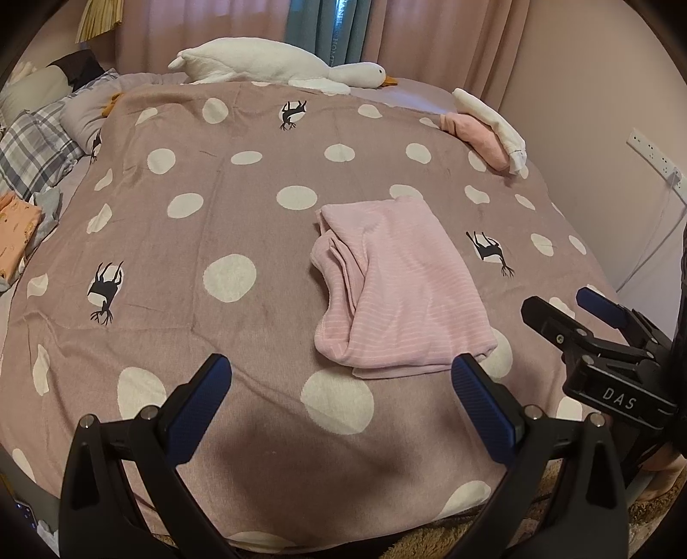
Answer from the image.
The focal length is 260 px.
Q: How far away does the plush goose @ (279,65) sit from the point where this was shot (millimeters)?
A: approximately 555 millimeters
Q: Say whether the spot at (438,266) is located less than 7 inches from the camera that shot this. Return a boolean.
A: false
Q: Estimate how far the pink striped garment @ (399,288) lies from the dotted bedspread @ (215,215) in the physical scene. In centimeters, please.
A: approximately 28.9 centimeters
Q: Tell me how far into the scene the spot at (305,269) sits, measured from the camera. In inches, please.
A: approximately 12.4 inches
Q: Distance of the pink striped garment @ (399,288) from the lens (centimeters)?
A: approximately 28.3 centimeters
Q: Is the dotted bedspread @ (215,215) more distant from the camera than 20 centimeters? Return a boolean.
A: true
